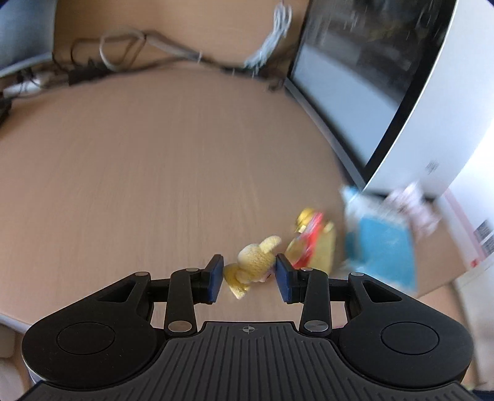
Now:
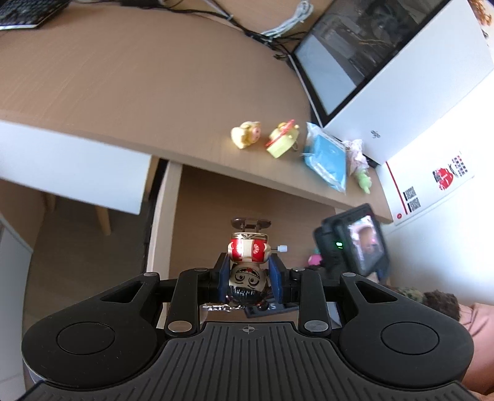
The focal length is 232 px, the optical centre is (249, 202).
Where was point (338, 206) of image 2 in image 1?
hidden
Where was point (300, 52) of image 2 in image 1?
[298, 72]
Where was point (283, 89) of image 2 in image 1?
[291, 138]
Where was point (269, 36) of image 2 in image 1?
[253, 67]
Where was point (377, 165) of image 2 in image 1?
[436, 197]
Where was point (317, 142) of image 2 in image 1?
[365, 234]
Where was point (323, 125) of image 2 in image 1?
[362, 183]
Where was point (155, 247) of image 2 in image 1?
out of view
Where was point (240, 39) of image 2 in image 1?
[220, 80]
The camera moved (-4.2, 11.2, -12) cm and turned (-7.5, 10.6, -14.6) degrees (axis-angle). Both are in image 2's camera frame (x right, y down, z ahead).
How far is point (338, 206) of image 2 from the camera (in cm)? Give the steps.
Match in image 1: hidden, so can't triangulate
Depth by eye ≈ 35.1 cm
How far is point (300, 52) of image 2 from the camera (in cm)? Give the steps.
Match in image 1: (298, 72)
Lens distortion: too large to triangulate
Depth by eye ≈ 52.1 cm
